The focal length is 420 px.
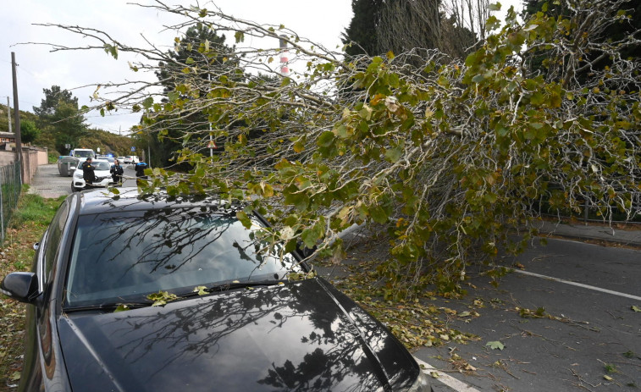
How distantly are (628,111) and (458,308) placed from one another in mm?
4304

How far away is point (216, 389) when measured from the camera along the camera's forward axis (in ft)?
6.10

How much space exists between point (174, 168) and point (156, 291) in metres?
6.18

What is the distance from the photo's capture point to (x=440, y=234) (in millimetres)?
5668

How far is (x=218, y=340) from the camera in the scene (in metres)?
2.18

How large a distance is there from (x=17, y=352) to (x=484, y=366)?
4.47 meters

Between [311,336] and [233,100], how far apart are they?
12.5ft

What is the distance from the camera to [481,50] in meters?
3.82

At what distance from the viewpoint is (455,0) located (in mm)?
13094

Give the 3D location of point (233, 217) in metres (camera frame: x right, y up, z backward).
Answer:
(-0.72, -0.17, -3.47)

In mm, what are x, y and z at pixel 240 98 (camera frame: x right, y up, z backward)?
(-1068, 1306, -5660)

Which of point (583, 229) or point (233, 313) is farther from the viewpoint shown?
point (583, 229)

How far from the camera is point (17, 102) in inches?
1212

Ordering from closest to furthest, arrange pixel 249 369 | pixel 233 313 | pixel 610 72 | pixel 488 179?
pixel 249 369
pixel 233 313
pixel 488 179
pixel 610 72

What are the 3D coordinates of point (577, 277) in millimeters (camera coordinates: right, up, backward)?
(4238, -1338, -6945)

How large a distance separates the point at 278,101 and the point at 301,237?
3185 mm

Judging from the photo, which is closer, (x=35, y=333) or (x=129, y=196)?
(x=35, y=333)

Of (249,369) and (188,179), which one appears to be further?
(188,179)

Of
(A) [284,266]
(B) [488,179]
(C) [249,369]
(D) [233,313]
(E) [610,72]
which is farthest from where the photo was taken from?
(E) [610,72]

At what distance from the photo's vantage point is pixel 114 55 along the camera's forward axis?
506 cm

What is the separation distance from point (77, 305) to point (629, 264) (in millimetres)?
8874

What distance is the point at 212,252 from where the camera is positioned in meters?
3.03

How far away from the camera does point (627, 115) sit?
752 centimetres
